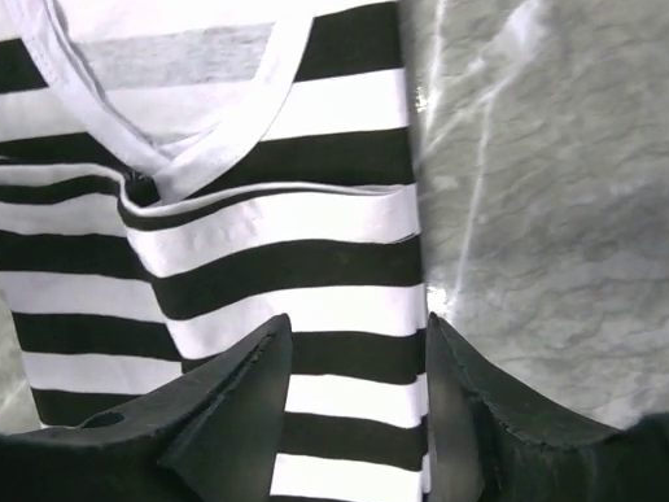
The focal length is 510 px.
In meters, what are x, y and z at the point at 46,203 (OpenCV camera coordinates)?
(-0.122, -0.020, 0.226)

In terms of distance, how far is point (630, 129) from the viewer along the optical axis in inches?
6.11

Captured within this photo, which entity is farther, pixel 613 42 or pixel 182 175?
pixel 182 175

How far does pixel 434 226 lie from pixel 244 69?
9.2 cm

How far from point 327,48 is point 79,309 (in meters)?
0.161

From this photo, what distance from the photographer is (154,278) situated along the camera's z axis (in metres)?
0.202

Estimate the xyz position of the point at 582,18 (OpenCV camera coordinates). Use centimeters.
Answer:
(7.6, -7.1, 15.2)

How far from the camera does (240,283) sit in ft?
0.657

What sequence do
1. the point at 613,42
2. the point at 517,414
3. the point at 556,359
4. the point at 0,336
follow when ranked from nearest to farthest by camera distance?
the point at 517,414
the point at 613,42
the point at 556,359
the point at 0,336

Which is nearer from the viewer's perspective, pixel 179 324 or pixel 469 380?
pixel 469 380

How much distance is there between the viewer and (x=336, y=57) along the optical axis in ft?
0.585

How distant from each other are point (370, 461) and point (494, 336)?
0.074m

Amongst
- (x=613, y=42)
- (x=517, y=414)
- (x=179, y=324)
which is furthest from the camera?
(x=179, y=324)

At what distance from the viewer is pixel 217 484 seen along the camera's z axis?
0.083 metres

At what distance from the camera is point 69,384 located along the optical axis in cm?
25.2

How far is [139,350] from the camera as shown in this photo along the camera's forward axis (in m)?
0.239

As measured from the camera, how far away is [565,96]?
0.524 feet

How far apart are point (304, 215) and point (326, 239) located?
12 millimetres

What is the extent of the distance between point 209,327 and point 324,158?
0.081 metres

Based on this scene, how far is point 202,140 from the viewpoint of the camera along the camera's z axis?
0.204m

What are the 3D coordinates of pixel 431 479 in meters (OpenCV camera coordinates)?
(0.042, 0.099, 0.215)

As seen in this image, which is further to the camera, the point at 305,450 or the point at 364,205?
the point at 305,450

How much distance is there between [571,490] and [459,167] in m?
0.145
